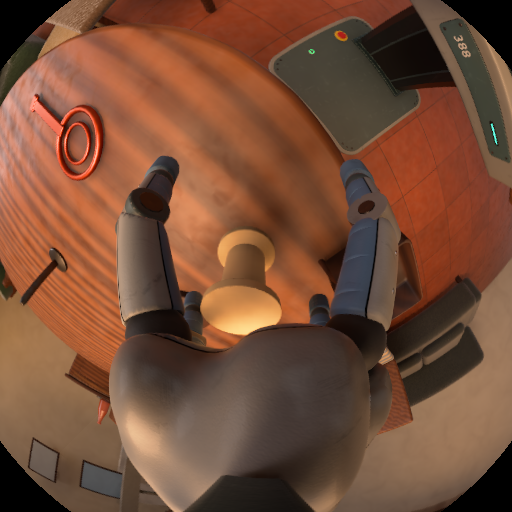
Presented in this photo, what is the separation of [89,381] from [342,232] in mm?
2134

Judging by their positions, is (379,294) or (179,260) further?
(179,260)

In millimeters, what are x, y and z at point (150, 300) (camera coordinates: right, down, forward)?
(-31, 13, 49)

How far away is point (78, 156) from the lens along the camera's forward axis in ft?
0.459

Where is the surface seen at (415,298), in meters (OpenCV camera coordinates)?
(0.237, 0.063, 0.208)

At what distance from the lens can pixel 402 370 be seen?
134.2cm

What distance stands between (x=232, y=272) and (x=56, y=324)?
946 millimetres

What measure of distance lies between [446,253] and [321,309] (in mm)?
1876

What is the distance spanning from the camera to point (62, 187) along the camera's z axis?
160 mm

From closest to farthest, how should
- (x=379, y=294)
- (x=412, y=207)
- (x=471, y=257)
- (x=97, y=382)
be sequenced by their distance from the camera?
(x=379, y=294), (x=412, y=207), (x=97, y=382), (x=471, y=257)

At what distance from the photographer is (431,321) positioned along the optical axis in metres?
1.286

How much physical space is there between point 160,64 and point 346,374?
238mm

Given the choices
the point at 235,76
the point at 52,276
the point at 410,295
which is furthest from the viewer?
the point at 52,276

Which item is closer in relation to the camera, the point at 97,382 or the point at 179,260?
the point at 179,260

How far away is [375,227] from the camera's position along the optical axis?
0.061m

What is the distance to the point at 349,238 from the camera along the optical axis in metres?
0.071

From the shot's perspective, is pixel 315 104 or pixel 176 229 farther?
pixel 315 104

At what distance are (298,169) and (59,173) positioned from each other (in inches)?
12.68

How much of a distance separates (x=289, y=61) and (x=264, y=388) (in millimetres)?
743

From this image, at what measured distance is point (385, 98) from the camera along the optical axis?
1.329ft

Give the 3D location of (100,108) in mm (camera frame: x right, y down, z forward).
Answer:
(-171, -162, 112)

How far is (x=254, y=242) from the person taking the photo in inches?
7.78

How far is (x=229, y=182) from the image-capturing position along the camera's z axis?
174 millimetres
